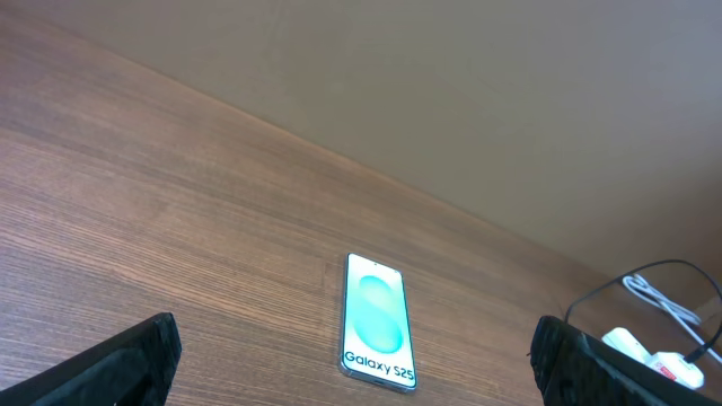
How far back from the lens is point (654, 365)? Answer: Point (654, 365) sits about 47.9 cm away.
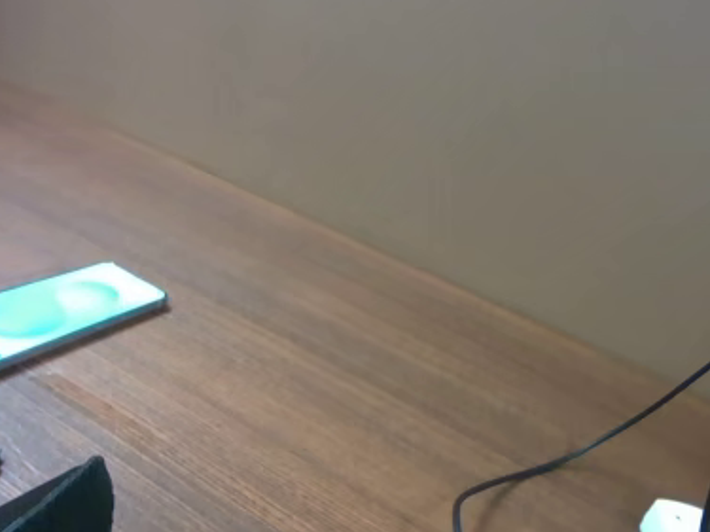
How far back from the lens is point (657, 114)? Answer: Point (657, 114) sits about 52.4 cm away.
